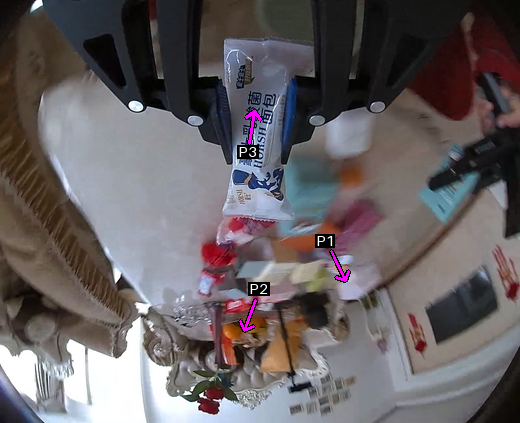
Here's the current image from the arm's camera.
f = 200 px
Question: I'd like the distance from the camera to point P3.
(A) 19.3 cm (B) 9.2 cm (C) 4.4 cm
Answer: (B) 9.2 cm

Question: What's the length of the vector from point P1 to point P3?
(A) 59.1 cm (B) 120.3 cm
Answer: (A) 59.1 cm

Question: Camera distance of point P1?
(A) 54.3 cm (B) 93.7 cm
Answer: (A) 54.3 cm

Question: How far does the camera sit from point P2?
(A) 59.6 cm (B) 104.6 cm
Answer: (A) 59.6 cm

